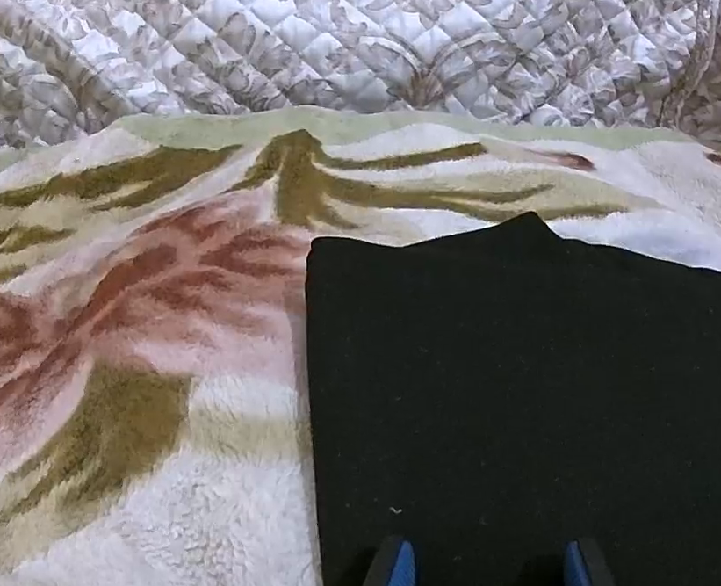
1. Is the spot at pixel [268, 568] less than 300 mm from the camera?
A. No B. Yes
B
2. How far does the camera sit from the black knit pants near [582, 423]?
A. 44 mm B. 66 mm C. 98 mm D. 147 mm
D
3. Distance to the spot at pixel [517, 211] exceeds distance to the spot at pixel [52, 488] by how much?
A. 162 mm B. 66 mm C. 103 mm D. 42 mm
A
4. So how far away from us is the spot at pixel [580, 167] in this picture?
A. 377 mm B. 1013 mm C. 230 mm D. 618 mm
A
